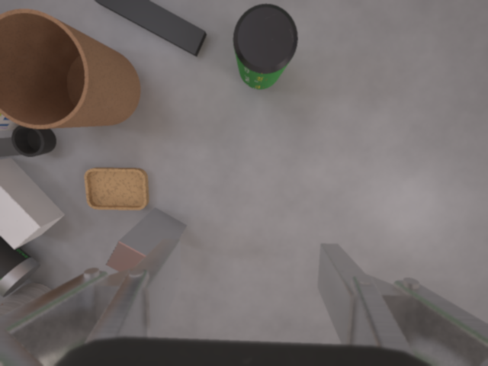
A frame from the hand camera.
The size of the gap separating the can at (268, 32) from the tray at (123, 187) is 6.9 inches.
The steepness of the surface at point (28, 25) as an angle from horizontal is 90°.
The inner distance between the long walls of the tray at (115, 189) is 1.9 inches.
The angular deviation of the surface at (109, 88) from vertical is 0°.
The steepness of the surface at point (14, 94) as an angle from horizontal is 90°.
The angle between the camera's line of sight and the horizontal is 78°.
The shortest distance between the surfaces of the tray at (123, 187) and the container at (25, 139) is 2.1 inches.
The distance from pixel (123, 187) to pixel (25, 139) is 5.4 inches.
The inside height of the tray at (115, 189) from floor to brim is 0.3 inches.
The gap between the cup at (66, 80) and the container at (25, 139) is 1.6 inches.
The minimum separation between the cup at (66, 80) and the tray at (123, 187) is 2.2 inches.
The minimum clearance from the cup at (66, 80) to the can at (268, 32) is 5.0 inches.
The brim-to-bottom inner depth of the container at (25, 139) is 0.8 inches.
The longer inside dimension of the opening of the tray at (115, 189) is 2.9 inches.
